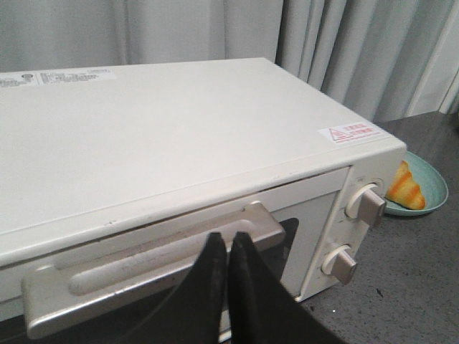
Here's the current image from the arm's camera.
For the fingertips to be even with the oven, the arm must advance 10.6 centimeters.
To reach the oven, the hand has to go left.
